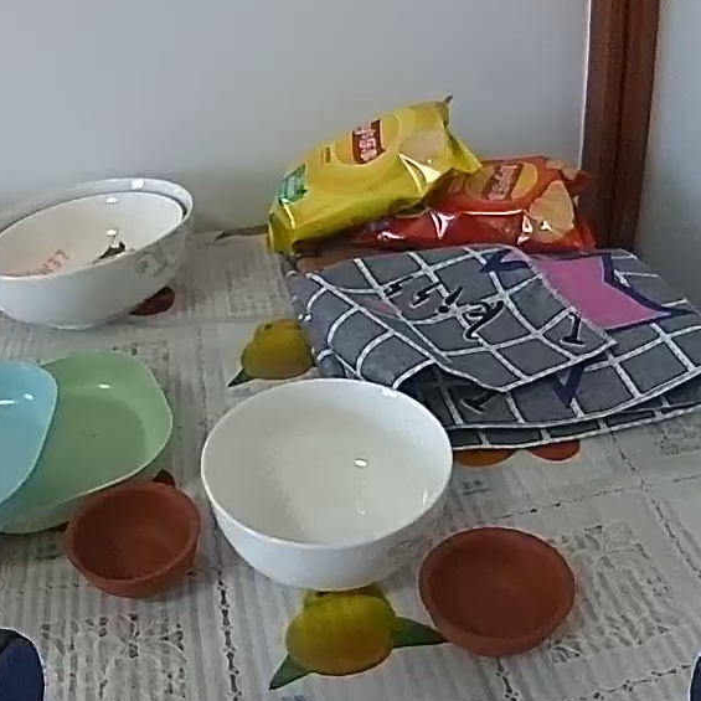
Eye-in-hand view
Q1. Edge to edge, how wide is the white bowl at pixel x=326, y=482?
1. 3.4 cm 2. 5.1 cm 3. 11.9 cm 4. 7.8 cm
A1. 3

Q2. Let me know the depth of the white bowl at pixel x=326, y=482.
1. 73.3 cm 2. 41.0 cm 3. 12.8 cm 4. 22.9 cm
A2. 2

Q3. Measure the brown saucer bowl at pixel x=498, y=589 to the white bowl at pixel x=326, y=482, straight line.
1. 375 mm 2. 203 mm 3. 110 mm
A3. 3

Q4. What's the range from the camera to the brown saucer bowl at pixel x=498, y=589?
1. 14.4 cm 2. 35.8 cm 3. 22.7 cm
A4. 2

